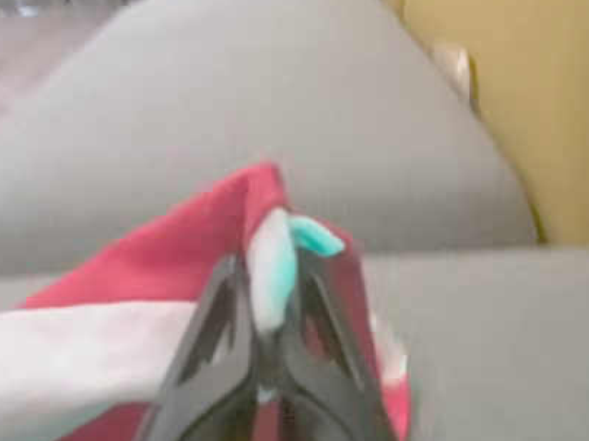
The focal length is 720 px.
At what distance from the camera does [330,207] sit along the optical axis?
601mm

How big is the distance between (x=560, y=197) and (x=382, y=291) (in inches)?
11.51

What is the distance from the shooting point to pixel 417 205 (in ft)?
1.992

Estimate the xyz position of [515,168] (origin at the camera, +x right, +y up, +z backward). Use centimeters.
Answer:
(22.0, 5.3, -73.0)

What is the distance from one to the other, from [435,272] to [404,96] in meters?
0.390

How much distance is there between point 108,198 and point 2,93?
1.782 m

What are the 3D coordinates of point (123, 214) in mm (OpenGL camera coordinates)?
(-145, 5, -600)

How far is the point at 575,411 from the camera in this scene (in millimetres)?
302

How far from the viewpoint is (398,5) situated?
1562 mm

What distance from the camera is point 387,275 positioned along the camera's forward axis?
1.397 feet

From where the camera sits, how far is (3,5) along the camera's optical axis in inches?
143.76

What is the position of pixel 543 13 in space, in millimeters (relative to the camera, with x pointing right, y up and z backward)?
(220, 184, -647)

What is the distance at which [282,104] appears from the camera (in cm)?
73.6

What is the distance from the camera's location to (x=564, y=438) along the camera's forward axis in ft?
0.943

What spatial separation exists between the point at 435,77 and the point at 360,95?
140mm

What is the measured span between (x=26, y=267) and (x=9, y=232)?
0.034 metres

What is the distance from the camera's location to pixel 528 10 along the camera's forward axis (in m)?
0.688

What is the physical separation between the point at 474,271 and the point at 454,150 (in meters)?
0.265
